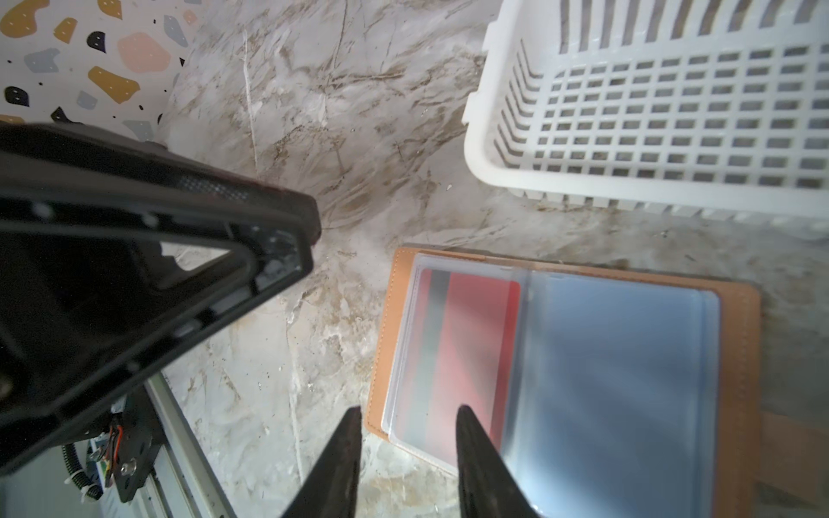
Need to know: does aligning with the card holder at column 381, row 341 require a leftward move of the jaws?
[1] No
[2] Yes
2
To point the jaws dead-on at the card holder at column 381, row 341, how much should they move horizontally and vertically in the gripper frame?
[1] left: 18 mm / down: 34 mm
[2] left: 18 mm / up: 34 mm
1
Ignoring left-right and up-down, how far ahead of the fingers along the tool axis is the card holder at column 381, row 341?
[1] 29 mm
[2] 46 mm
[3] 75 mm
3
